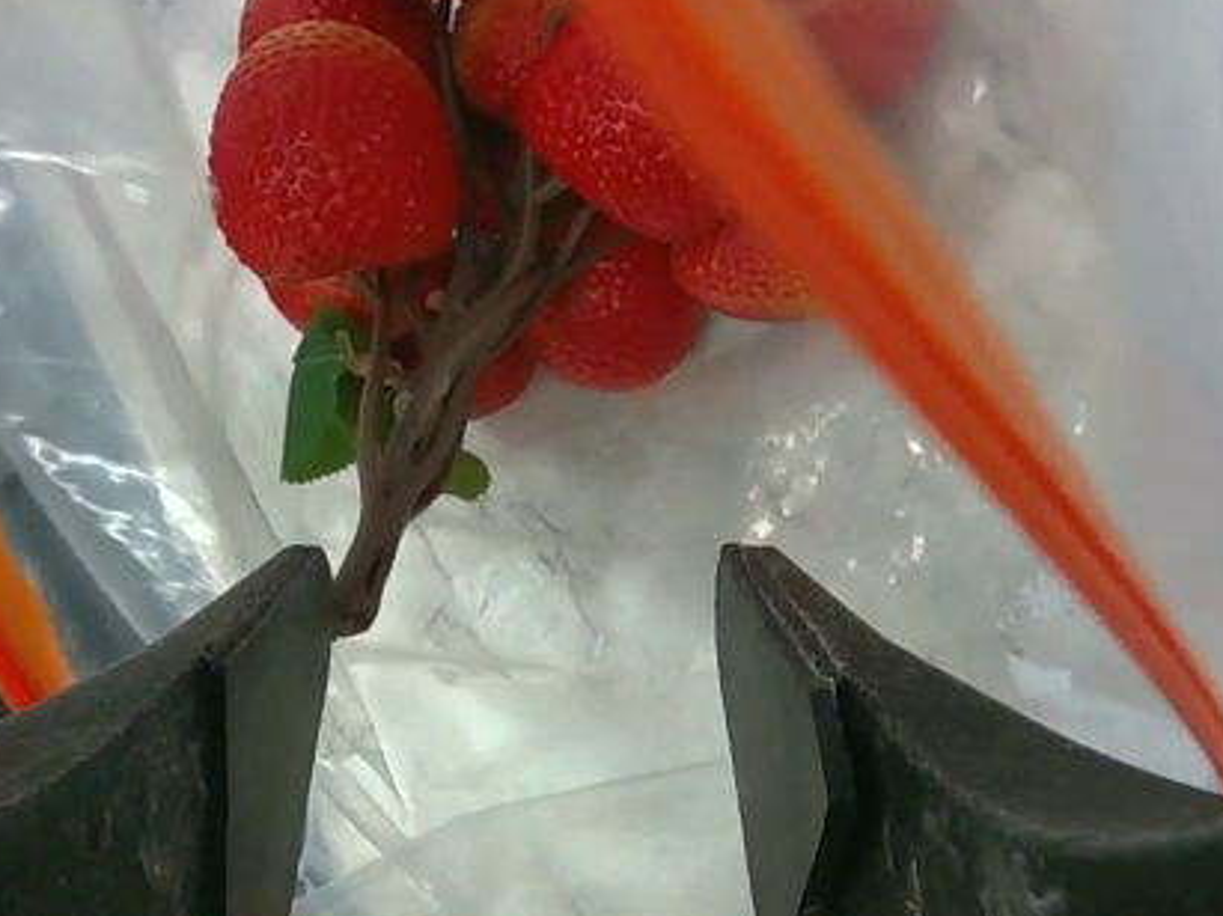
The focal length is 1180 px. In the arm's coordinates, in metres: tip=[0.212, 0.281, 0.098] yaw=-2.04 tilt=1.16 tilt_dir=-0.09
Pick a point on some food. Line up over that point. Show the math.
Food: at (328, 153)
Where the gripper would land: (834, 565)
Gap right in the picture: about -0.036 m
Gap up in the picture: about 0.062 m
Picture right, in the arm's axes = (cos(yaw), sin(yaw)) = (cos(-2.04), sin(-2.04)) = (-0.452, -0.892)
Picture up, in the arm's axes = (-sin(yaw), cos(yaw)) = (0.892, -0.452)
Move = gap right * picture right + gap up * picture up = -0.036 * (-0.452, -0.892) + 0.062 * (0.892, -0.452) = (0.072, 0.004) m
Target = tip + move = (0.212, 0.281) + (0.072, 0.004) = (0.284, 0.285) m
Distance to move = sqrt(0.072^2 + 0.004^2) = 0.072 m
Lined up before moving (within 0.02 m)? 0.072 >= 0.02, so no
